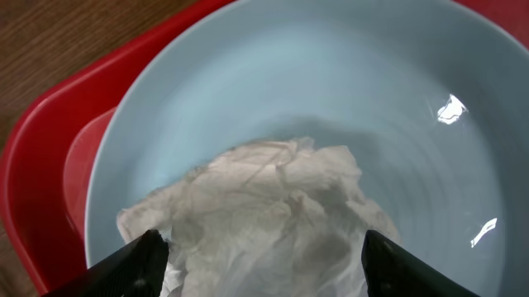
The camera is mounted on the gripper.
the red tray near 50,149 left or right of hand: left
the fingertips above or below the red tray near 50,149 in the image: below
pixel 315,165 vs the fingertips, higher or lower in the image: higher
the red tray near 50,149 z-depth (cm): 12
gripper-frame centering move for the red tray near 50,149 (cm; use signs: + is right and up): [-9, 2]
